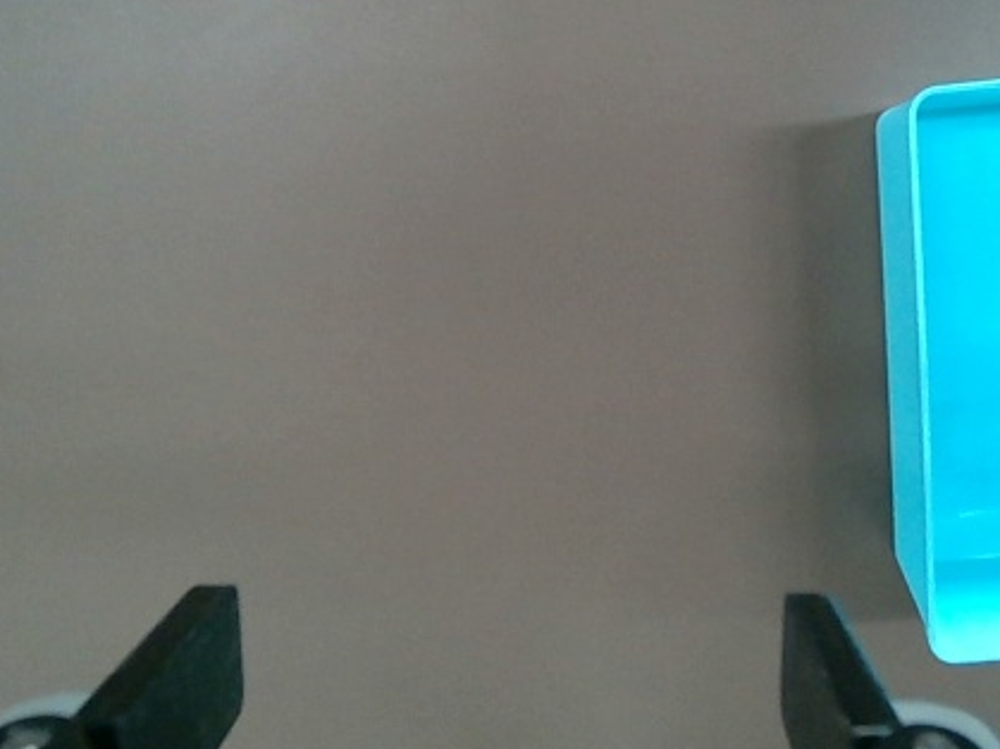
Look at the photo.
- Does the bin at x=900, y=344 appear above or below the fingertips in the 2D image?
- above
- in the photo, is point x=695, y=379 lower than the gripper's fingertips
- no
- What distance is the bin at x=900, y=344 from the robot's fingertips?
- 42.3 cm
